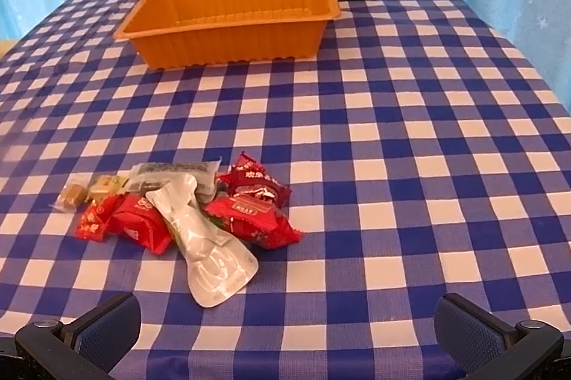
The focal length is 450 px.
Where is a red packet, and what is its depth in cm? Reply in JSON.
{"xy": [250, 218], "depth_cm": 29.8}
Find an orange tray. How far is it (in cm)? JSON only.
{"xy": [176, 34], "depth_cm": 50.3}
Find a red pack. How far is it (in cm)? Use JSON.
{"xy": [246, 177], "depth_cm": 36.8}
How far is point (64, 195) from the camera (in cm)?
38.8
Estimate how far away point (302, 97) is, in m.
0.485
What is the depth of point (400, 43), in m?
0.559
